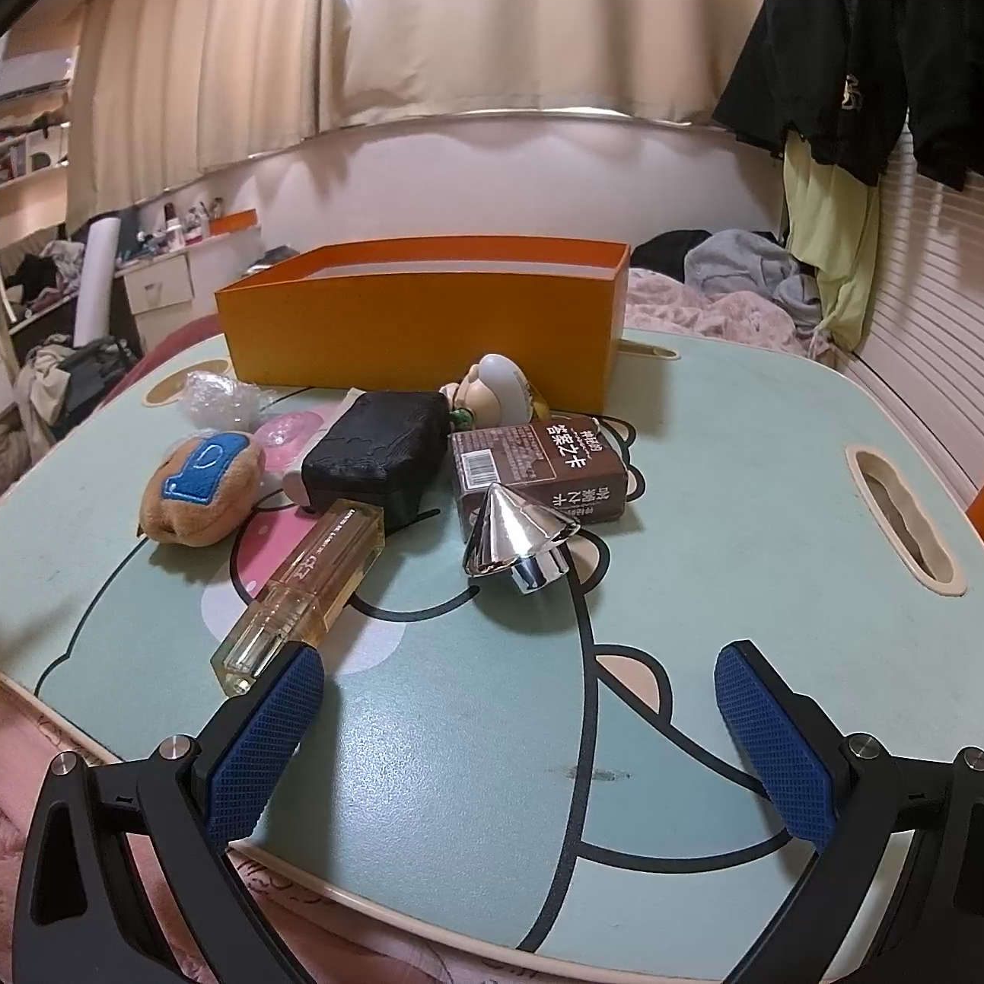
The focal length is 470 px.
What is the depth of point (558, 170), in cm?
118.3
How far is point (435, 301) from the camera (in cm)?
20.0
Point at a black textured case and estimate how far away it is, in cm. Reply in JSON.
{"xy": [386, 450], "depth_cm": 15.0}
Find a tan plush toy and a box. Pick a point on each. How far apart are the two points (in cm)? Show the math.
Tan plush toy: pixel (204, 491), depth ≈ 13.2 cm
Box: pixel (563, 463), depth ≈ 15.2 cm
Gap in the image plane ≈ 12.1 cm
Depth gap = 15.2 - 13.2 = 2.0 cm
Distance = √(gap in the image plane² + depth gap²) = √(12.1² + 2.0²) = 12.3 cm
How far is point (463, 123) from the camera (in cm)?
110.2
